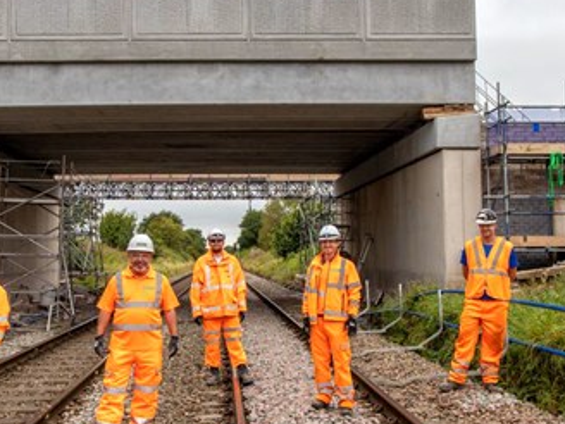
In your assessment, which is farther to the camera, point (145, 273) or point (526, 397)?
point (526, 397)

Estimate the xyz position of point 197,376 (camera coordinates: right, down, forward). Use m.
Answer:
(-1.14, 2.19, 9.11)

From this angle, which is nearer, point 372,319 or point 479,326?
point 479,326

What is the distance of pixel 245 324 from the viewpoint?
1554 cm

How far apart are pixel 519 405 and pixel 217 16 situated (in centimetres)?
854

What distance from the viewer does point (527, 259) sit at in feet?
49.8

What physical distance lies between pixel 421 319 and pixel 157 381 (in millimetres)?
7518

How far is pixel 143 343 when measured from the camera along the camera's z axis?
5813 millimetres

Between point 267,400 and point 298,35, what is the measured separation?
24.3 ft

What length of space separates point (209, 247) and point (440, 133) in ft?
19.3

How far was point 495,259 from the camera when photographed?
764 centimetres

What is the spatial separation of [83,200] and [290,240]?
27.2 m

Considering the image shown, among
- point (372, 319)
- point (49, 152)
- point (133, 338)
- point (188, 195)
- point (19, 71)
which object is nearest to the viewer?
point (133, 338)

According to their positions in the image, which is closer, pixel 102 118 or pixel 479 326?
pixel 479 326

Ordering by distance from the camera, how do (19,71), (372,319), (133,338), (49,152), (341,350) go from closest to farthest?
1. (133,338)
2. (341,350)
3. (19,71)
4. (372,319)
5. (49,152)

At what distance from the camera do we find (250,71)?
501 inches

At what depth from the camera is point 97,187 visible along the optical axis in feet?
145

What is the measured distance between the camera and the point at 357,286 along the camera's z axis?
717 centimetres

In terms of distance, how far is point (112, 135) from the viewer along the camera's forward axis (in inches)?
637

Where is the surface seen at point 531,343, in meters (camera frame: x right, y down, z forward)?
(2.82, 1.50, 8.01)

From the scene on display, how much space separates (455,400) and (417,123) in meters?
8.01

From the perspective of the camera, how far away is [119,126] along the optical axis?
14669 mm

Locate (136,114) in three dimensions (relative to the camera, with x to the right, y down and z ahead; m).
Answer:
(-2.83, -1.89, 13.33)
